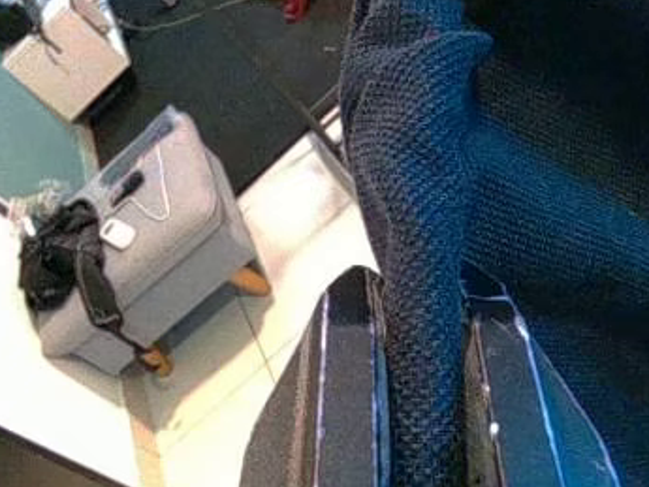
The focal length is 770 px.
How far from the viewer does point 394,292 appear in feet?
0.265

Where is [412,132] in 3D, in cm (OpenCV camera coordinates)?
(1.0, -1.3, 8.6)

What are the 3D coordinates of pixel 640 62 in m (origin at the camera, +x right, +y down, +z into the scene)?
(0.041, -0.023, 0.096)

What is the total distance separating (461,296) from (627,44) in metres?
0.043

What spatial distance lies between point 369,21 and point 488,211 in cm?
3.0

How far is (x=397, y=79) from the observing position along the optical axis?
0.297 ft

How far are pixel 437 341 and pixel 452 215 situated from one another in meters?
0.014

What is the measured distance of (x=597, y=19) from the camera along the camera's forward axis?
96 mm

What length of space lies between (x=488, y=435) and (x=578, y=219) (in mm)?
43

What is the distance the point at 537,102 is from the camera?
0.105 m

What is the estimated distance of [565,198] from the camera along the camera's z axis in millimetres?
102

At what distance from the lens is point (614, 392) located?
10.3cm

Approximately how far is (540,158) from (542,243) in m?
0.012

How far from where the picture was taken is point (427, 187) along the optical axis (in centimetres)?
8.3

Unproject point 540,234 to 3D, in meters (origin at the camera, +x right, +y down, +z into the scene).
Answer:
(0.028, -0.001, 0.100)

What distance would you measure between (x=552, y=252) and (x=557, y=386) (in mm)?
31

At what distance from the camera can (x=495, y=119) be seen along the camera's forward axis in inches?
4.15

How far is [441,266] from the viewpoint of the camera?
80 millimetres
